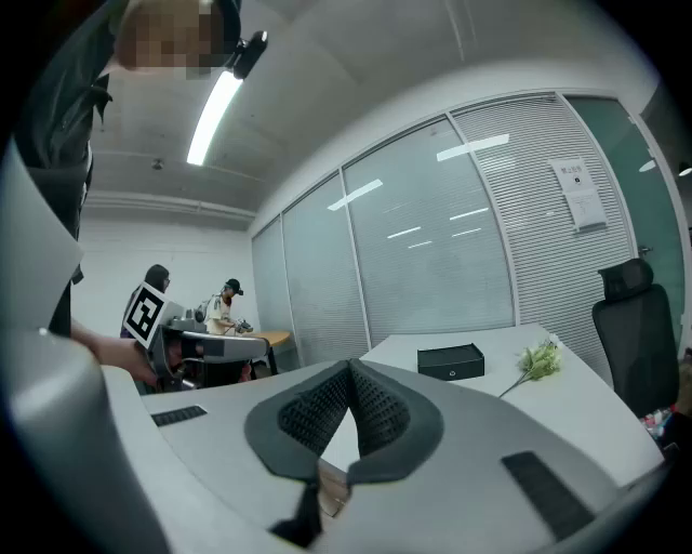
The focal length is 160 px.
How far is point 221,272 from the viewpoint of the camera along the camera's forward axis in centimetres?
229.4

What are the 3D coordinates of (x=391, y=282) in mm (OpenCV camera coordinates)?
(339, 31, 1263)

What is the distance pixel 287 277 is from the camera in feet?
6.691

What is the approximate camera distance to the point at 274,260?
87.43 inches

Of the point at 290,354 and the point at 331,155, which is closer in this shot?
the point at 331,155

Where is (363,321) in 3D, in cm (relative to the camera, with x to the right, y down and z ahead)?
(13.1, 37.8, 140.9)

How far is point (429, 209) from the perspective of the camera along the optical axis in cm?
107.2

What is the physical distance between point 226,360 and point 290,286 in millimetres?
1950

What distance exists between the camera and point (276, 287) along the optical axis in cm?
219.5

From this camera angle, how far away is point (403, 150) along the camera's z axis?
1.148 meters

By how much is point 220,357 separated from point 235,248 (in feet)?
10.148

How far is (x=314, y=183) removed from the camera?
169.4cm

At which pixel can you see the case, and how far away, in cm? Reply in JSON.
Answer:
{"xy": [451, 360], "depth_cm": 51.3}

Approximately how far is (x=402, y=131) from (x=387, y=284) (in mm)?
1352

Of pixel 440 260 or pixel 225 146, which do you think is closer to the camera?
pixel 440 260

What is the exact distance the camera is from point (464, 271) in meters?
0.954

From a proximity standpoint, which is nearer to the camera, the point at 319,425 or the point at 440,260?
the point at 319,425

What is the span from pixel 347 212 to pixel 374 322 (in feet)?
3.405
